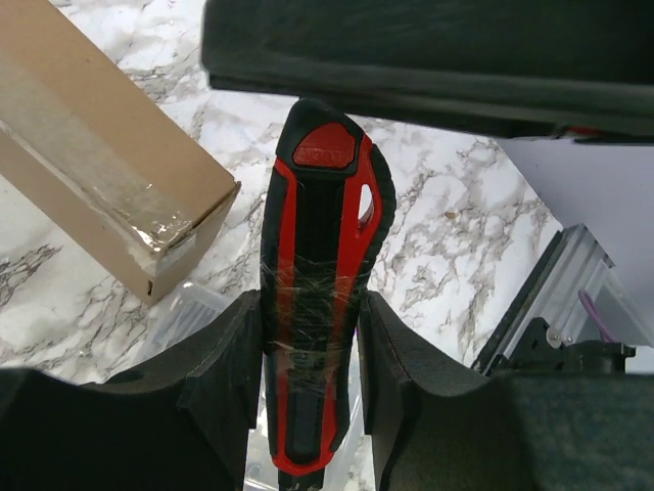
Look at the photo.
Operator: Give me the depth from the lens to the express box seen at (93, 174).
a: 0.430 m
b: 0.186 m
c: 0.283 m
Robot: b: 0.186 m
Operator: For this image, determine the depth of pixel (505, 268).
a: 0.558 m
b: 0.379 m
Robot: a: 0.558 m
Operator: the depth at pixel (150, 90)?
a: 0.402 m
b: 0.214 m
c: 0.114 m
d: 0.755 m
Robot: a: 0.402 m
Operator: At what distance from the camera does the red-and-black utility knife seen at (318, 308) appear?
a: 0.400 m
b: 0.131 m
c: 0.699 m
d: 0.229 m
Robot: b: 0.131 m
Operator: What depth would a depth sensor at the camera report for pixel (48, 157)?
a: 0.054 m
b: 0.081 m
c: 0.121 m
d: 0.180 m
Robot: d: 0.180 m
